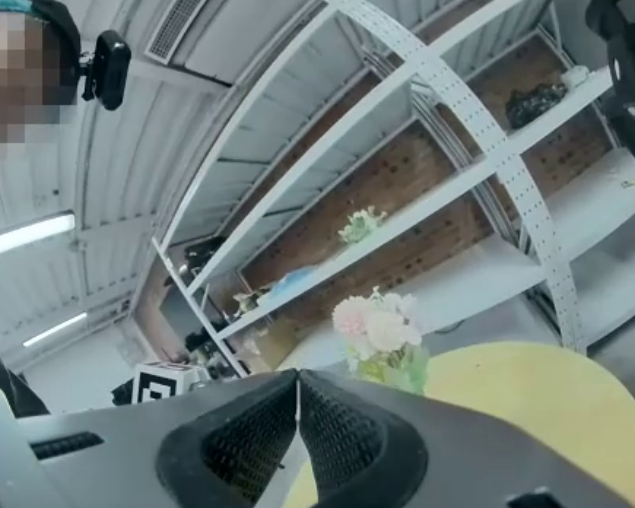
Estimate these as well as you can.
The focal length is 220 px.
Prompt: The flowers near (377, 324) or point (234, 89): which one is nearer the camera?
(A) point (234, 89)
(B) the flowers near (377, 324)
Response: B

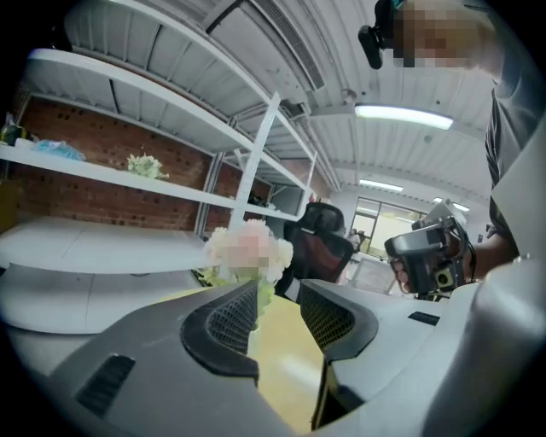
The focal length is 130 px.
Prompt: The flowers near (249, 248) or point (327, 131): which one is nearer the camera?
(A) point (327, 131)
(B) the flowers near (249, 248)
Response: B

